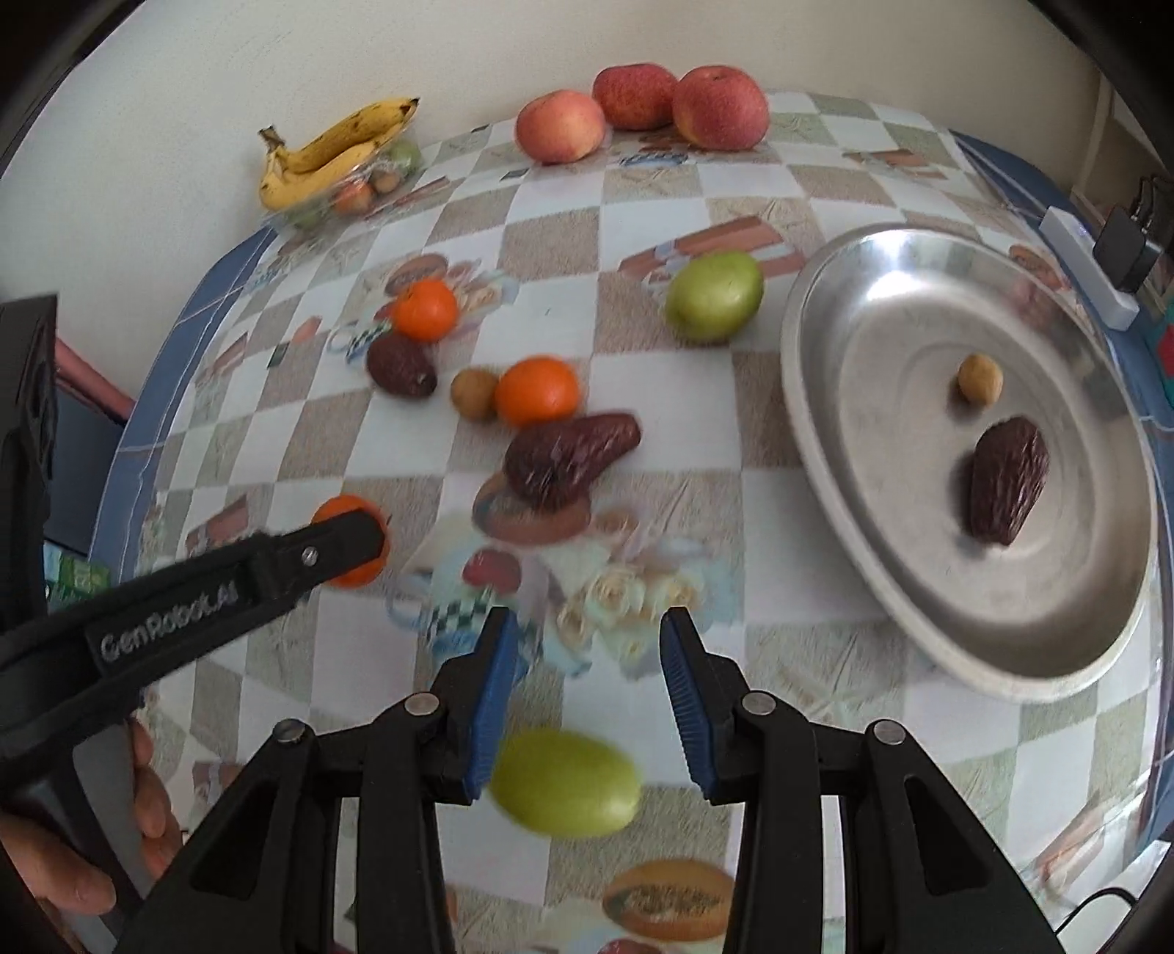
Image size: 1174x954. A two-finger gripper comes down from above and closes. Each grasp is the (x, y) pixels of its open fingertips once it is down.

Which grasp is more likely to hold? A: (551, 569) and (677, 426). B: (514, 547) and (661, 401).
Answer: B

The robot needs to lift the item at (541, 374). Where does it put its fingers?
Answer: [[486, 481], [635, 390]]

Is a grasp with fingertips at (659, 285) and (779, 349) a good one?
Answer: No

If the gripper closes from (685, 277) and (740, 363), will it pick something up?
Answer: Yes

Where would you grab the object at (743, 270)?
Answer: [[667, 277], [734, 376]]

